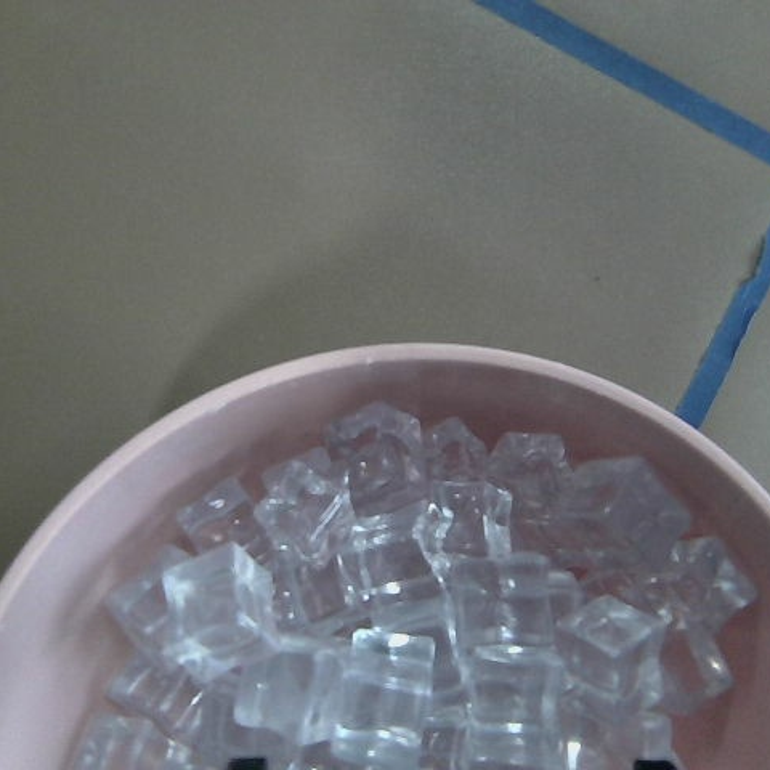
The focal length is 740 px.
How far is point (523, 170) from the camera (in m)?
0.255
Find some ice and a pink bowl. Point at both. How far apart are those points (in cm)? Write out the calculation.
Ice: at (387, 680), depth ≈ 18.8 cm
Pink bowl: at (45, 653), depth ≈ 17.9 cm
Offset across the image ≈ 8.3 cm
Depth offset = 18.8 − 17.9 = 0.9 cm
Total distance = √(offset across the image² + depth offset²) = √(8.3² + 0.9²) = 8.3 cm
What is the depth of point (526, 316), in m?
0.255
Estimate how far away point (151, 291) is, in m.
0.249
